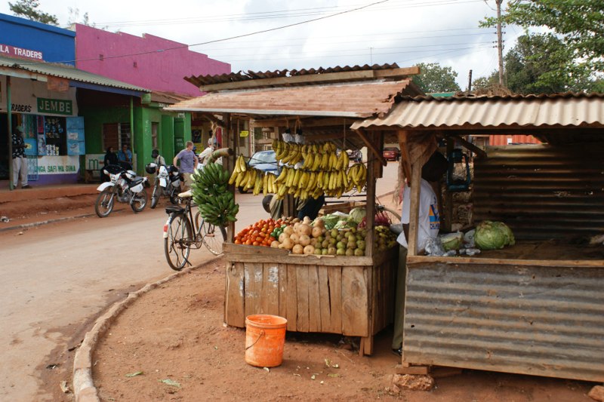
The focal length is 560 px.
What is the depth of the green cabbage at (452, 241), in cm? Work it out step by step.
Edges: (439, 240), (463, 240)
True size ≈ 24.6 cm
Size in pixels = 463 - 439 = 24 px
Depth = focal length × true size / size in pixels = 560 × 24.6 / 24 = 574.0 cm
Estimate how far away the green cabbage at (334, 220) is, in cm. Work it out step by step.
Edges: (321, 218), (348, 215)
True size ≈ 34.5 cm
Size in pixels = √((348 - 321)² + (218 - 215)²) = 27 px
Depth = focal length × true size / size in pixels = 560 × 34.5 / 27 = 715.6 cm
